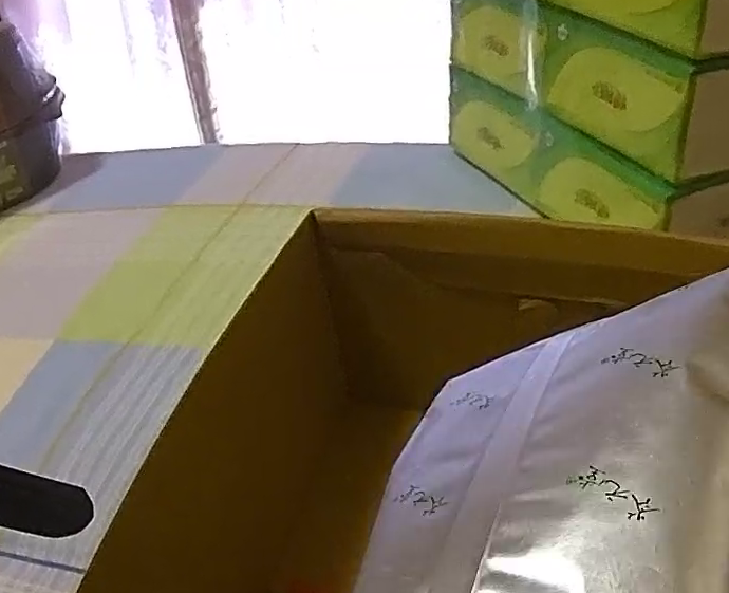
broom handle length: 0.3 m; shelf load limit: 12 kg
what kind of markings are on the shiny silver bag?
it has small dark handwritten-style characters repeated across it.
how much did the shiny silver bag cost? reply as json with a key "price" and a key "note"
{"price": null, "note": "can't tell the price from the photo"}
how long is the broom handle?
0.3 m
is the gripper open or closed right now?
i can't tell, since its jaws aren't clearly visible in the photo.
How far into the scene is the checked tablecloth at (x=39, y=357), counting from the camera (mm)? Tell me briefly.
It's about 553 mm away.
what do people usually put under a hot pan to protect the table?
a trivet
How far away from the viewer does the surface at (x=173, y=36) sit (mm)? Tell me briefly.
1592 mm, roughly.
